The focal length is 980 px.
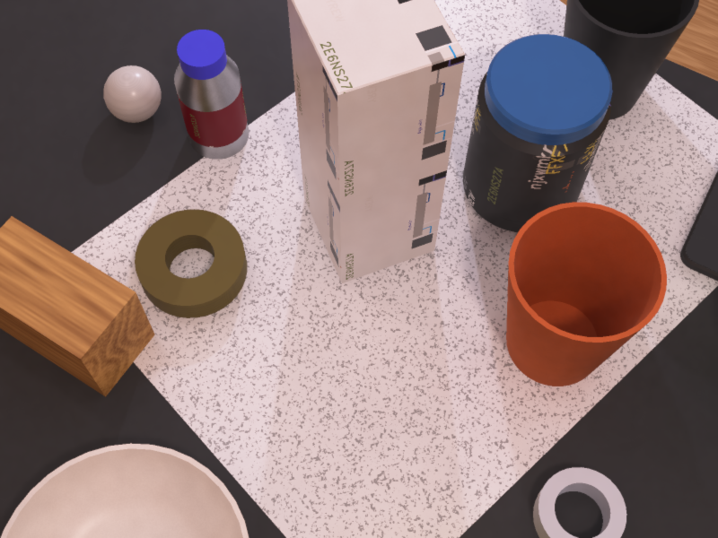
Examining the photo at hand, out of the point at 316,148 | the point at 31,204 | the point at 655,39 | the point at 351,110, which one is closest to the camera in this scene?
the point at 351,110

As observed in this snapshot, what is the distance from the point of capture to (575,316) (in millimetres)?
632

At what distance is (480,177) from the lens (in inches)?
24.84

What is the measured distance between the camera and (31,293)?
1.877ft

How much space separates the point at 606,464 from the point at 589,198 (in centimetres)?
18.8

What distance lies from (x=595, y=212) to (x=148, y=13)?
1.283ft

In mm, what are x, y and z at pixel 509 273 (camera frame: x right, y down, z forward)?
(82, 2, 536)

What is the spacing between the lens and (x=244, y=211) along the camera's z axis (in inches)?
26.43

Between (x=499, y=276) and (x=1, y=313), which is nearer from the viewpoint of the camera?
(x=1, y=313)

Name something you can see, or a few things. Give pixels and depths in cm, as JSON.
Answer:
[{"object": "ball", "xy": [132, 93], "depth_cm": 67.3}, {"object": "cup", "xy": [625, 48], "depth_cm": 62.2}, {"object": "box", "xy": [374, 125], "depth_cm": 49.9}]

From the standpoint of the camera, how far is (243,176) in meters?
0.684

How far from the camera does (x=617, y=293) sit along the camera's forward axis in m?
0.590

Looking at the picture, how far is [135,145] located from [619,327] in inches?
14.01

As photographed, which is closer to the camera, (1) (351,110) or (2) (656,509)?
(1) (351,110)

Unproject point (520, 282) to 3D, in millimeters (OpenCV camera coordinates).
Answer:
(99, 8, 596)

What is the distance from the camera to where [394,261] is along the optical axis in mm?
647

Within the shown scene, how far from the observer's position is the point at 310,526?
57.3 centimetres

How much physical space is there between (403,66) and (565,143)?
14.3cm
